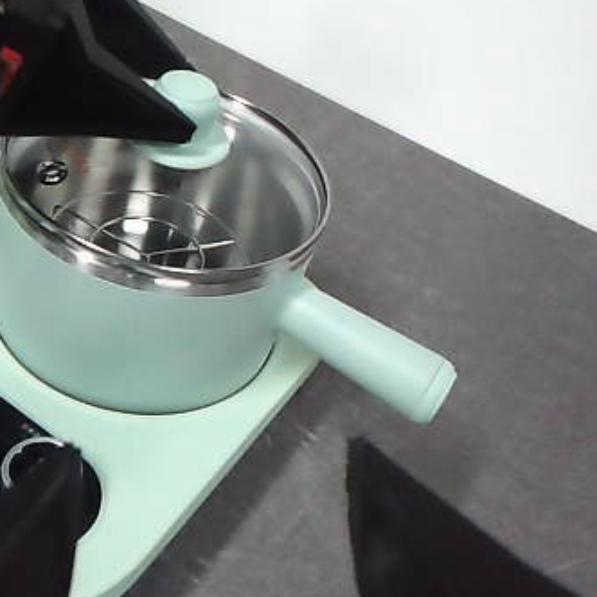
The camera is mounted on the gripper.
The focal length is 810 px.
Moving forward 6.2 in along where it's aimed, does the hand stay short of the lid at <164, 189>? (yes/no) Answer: yes
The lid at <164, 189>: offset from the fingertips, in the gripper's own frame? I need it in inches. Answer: 1.0 in left, then 1.6 in down, then 12.2 in forward
